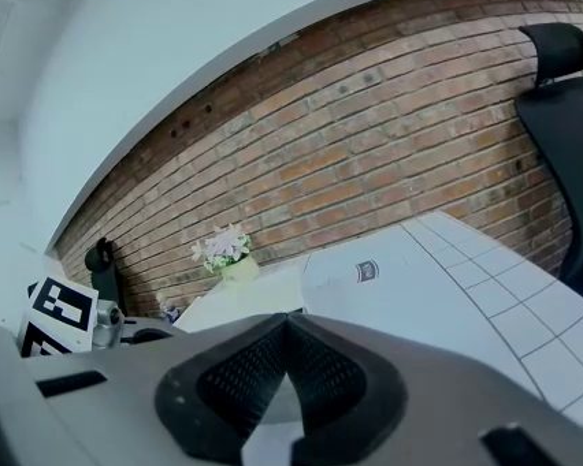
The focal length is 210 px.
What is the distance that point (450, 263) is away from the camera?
12.67 inches

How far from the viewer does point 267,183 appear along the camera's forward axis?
68.6cm

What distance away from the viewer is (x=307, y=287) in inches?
19.21

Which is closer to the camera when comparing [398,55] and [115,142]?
[398,55]

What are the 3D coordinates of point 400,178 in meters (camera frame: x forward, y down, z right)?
(0.573, -0.161, 0.330)

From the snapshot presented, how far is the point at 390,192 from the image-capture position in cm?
59.2

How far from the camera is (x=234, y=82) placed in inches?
23.79

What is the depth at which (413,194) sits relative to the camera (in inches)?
22.66

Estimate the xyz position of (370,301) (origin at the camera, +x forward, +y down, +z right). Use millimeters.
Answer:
(342, 120, 136)

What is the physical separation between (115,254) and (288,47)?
4.794ft

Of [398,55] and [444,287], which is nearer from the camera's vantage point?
[444,287]

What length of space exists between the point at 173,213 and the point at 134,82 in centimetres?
57.0

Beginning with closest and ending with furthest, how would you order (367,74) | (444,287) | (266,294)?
(444,287) < (266,294) < (367,74)

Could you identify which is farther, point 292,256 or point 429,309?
point 292,256

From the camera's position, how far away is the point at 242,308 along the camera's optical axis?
0.345 meters

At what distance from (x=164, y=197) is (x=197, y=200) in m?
0.196

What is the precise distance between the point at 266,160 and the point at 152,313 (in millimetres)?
1196

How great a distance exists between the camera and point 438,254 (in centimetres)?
36.4

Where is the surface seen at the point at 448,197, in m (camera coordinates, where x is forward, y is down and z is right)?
(0.548, -0.102, 0.484)

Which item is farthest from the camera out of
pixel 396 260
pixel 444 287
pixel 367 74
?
pixel 367 74

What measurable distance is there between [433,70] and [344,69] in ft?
0.909

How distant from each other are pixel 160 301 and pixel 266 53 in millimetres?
1311

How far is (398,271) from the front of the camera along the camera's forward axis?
15.15 inches
